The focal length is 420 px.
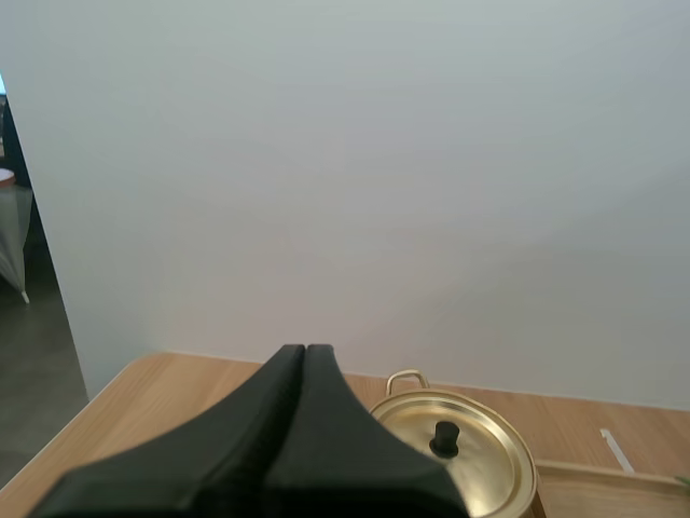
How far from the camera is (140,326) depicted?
63.1cm

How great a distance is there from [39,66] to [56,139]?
0.085 meters

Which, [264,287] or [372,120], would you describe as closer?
[372,120]

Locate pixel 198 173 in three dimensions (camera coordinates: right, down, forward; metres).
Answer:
(-0.195, -0.107, 0.530)

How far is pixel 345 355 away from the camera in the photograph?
612mm

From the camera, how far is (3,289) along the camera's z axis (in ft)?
6.771

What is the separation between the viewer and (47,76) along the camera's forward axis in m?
0.500

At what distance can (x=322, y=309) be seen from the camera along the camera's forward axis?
1.929 feet

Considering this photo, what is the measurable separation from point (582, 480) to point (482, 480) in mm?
163

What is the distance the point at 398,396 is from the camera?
0.468 m

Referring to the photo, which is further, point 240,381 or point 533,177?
point 240,381

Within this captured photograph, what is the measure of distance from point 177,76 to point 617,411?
2.356 ft

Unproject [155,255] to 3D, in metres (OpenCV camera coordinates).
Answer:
(-0.274, -0.004, 0.582)

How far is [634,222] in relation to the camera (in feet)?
1.642

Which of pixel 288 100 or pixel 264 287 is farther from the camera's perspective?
pixel 264 287

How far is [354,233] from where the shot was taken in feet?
1.774

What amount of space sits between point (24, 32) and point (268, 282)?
40.8 cm

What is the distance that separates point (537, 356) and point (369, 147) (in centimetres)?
36.8

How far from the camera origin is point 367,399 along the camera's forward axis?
0.571m

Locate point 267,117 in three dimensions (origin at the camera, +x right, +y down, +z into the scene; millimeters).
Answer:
(-100, -166, 494)

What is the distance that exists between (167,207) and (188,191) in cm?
3.9
